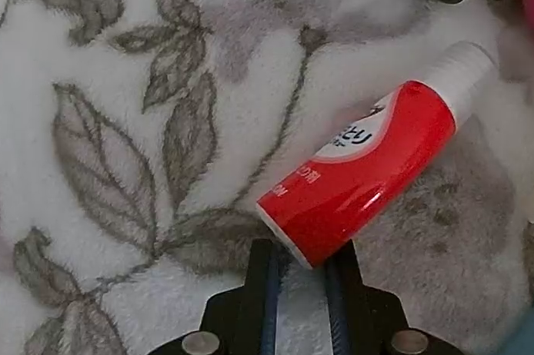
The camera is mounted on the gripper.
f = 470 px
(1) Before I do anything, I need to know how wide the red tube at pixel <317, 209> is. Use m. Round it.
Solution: Maybe 0.02 metres.
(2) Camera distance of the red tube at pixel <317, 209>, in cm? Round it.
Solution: I'd say 11 centimetres.
